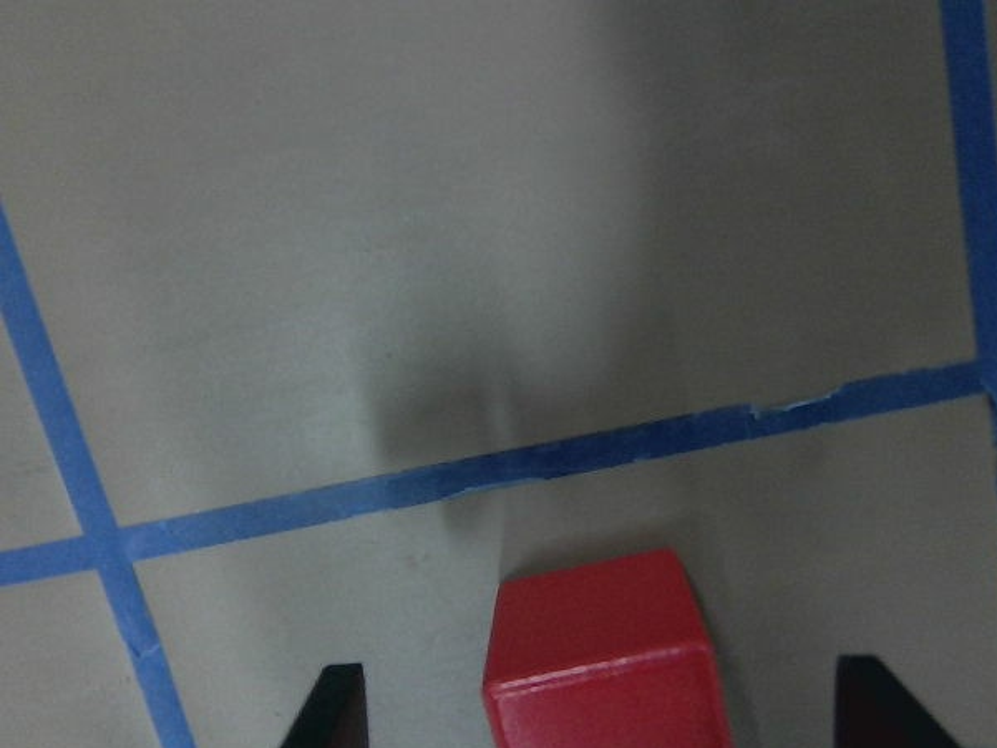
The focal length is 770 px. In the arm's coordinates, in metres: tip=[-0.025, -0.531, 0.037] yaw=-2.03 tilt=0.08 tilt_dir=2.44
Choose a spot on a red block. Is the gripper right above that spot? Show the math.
Red block: at (603, 695)
Spot straight below the gripper: (593, 659)
Error right in the image ≈ 0.001 m
Error up in the image ≈ -0.007 m
Image right, in the arm's axes = (cos(yaw), sin(yaw)) = (cos(-2.03), sin(-2.03)) = (-0.443, -0.896)
Image up, in the arm's axes = (-sin(yaw), cos(yaw)) = (0.896, -0.443)
Move = error right * image right + error up * image up = 0.001 * (-0.443, -0.896) + (-0.007) * (0.896, -0.443) = (-0.007, 0.002) m
New position = tip + move = (-0.025, -0.531) + (-0.007, 0.002) = (-0.032, -0.529) m
Length of the move = sqrt((-0.007)^2 + 0.002^2) = 0.007 m
Lined up (within 0.02 m)? 0.007 < 0.02, so yes
